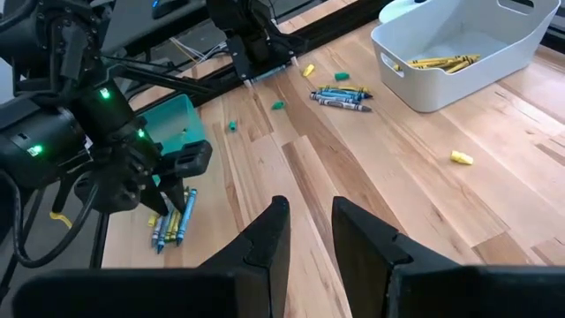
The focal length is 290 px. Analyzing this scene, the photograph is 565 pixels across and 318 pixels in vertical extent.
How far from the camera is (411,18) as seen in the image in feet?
1.420

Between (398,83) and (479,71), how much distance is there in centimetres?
9.9

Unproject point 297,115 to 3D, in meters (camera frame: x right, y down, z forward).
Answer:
(0.016, -0.075, 0.487)

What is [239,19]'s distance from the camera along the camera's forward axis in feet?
1.655

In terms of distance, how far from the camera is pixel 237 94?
1.931 ft

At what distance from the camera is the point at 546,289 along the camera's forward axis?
3.4 centimetres

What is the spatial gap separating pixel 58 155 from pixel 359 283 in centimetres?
31.2

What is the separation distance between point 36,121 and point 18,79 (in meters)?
0.057

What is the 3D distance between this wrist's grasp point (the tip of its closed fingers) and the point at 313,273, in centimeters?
23.4

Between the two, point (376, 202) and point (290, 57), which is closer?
point (376, 202)

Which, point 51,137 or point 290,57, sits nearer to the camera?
point 51,137

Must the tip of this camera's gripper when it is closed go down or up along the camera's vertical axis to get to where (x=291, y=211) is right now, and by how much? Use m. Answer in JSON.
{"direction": "down", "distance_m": 0.050}

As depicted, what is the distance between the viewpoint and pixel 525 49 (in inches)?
14.37

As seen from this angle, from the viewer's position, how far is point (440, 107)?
0.391m

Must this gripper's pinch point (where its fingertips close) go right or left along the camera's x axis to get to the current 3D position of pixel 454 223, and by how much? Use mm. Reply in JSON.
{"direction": "right", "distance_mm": 166}

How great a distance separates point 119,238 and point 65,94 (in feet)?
0.851

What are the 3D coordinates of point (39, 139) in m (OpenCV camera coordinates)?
(-0.227, -0.018, 0.258)

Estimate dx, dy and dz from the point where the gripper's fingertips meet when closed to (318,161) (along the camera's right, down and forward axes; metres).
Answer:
(0.033, -0.016, 0.302)

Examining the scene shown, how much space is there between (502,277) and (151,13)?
1120 mm

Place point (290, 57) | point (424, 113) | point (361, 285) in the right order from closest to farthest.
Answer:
point (361, 285)
point (424, 113)
point (290, 57)

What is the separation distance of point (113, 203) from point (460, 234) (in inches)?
14.43

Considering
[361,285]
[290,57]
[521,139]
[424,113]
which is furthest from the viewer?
[290,57]

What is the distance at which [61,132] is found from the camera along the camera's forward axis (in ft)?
0.887

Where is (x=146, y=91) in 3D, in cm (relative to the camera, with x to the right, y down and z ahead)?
(-36.1, -17.3, 72.9)

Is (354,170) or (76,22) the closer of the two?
(76,22)

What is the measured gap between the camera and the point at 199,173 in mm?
350

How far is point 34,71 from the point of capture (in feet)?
0.898
